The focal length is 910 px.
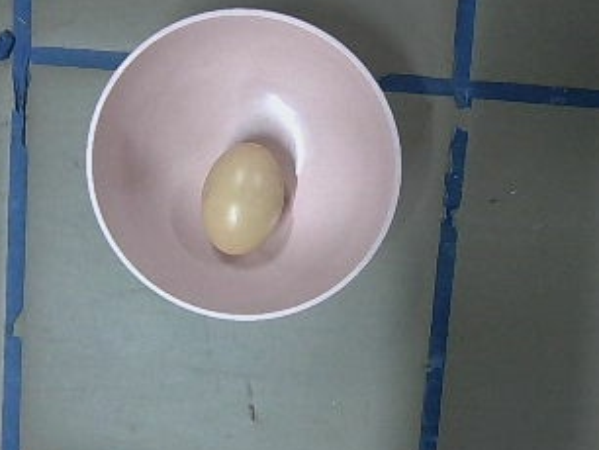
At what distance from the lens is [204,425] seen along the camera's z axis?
1.734 feet

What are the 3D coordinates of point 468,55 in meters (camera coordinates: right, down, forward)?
(0.091, -0.091, 0.481)

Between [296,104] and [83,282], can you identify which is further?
[83,282]

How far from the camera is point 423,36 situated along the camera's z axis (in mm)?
481

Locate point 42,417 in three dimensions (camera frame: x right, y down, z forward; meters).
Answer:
(-0.147, 0.110, 0.533)

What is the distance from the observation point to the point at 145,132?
47.3 cm

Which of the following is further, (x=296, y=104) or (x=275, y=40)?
(x=296, y=104)

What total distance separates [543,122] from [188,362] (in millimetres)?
240

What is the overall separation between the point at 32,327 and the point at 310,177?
181 mm

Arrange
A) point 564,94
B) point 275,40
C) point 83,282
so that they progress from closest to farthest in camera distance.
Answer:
point 275,40 < point 564,94 < point 83,282

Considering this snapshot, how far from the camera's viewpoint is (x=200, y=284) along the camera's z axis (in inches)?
18.15

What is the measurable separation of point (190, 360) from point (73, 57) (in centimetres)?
18.1

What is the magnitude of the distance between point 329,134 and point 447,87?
0.226ft

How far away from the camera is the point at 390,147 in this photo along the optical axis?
1.430ft

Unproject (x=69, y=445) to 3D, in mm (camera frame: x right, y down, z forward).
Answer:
(-132, 127, 535)

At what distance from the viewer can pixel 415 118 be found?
0.49 m

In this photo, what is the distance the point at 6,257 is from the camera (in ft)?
1.70

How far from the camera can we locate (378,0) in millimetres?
479

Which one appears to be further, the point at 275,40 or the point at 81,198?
the point at 81,198

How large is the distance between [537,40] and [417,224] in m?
0.12

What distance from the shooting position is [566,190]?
19.30 inches

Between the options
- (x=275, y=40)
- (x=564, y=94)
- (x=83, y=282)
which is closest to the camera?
(x=275, y=40)

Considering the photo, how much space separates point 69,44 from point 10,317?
6.22 inches
